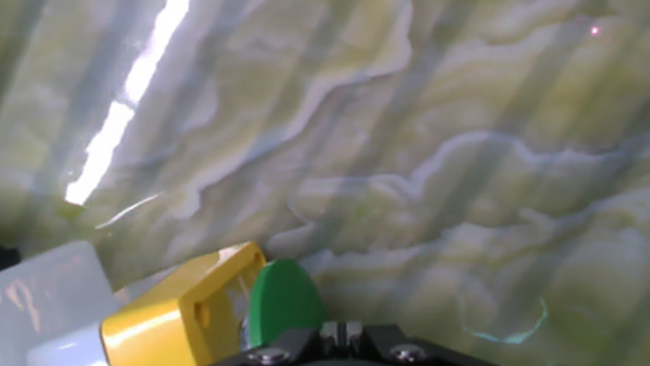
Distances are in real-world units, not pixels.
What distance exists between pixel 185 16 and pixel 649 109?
0.184 meters

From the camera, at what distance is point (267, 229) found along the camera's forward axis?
0.303 meters

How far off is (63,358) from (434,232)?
5.63 inches

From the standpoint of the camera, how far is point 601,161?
26.1cm

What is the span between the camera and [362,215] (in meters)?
0.291

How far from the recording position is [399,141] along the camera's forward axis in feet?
0.918

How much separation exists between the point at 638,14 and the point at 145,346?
0.204 m

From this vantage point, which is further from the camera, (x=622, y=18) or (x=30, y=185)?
(x=30, y=185)

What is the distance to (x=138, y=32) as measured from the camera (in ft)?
0.986

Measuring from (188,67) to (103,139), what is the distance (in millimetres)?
52

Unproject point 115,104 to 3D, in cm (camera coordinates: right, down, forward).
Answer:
(-9.0, -3.4, 31.0)

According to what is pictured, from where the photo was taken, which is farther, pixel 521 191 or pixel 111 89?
pixel 111 89

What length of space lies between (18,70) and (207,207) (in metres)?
0.106

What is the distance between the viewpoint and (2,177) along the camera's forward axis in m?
0.333

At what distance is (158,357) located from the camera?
0.781ft

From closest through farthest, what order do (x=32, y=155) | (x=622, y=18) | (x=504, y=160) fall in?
(x=622, y=18) → (x=504, y=160) → (x=32, y=155)

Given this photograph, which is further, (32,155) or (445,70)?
(32,155)

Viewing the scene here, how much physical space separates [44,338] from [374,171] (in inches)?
5.38

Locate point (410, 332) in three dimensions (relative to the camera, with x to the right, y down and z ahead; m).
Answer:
(0.035, 0.061, 0.295)

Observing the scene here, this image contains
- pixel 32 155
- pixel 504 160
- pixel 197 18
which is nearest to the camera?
pixel 504 160

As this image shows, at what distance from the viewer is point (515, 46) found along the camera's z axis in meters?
0.261

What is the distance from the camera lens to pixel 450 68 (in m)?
0.269

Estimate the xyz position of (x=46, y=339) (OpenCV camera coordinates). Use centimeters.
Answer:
(-10.0, 5.6, 26.6)
